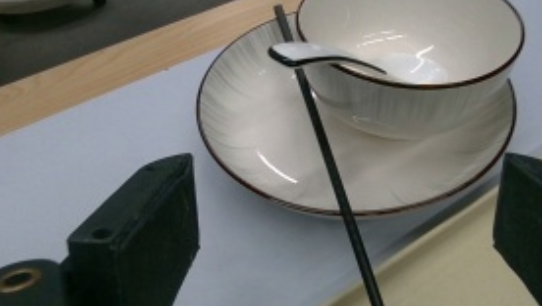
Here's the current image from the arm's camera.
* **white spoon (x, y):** column 309, row 55
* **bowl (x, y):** column 413, row 42
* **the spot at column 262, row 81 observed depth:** 11.3 inches
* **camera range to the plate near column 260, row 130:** 10.3 inches
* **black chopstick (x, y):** column 336, row 183
